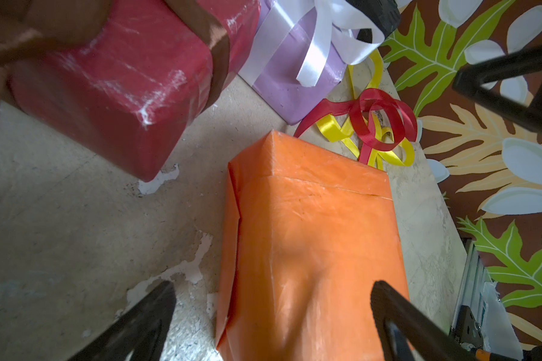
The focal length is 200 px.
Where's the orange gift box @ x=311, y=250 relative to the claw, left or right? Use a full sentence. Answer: Horizontally, the orange gift box @ x=311, y=250 is offset from the gripper to the right.
